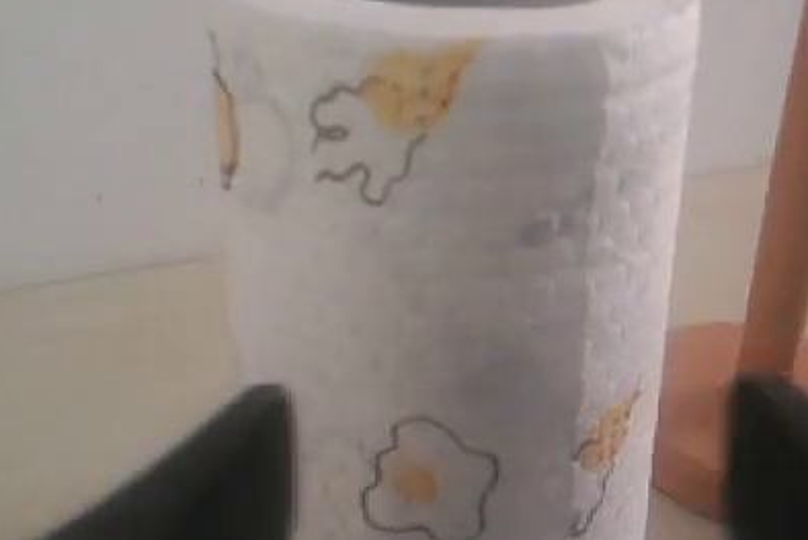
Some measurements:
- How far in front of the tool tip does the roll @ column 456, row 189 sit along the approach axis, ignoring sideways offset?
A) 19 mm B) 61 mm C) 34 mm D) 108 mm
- C
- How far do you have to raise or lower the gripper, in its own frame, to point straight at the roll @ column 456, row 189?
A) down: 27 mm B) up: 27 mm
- B
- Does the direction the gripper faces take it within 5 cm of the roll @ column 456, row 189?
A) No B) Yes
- B
